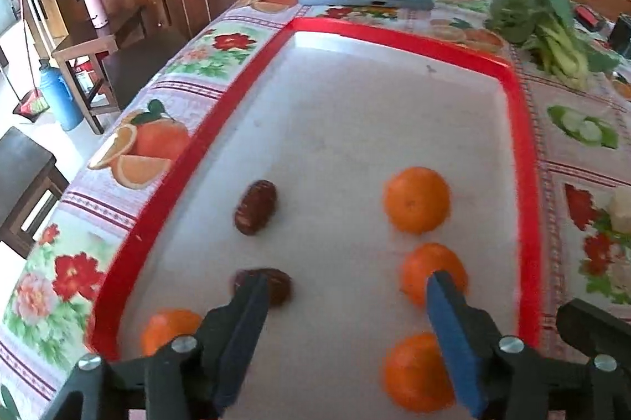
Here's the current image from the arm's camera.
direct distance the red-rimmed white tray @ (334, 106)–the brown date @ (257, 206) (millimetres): 107
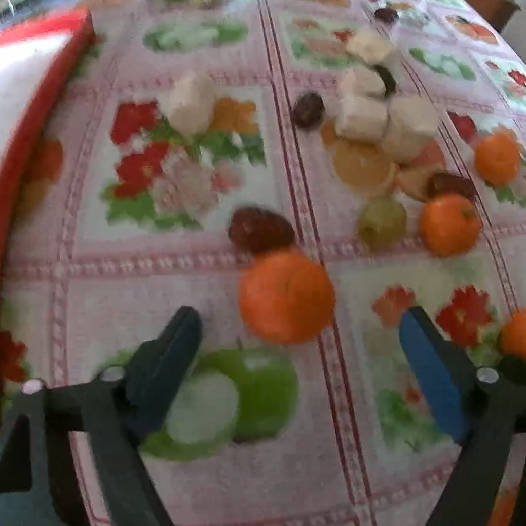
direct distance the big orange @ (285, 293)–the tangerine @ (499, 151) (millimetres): 172
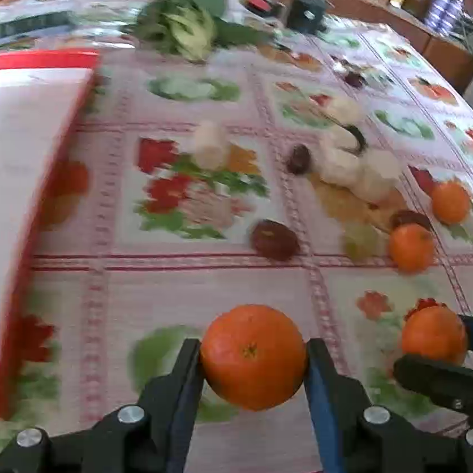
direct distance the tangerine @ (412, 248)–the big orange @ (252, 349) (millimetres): 151
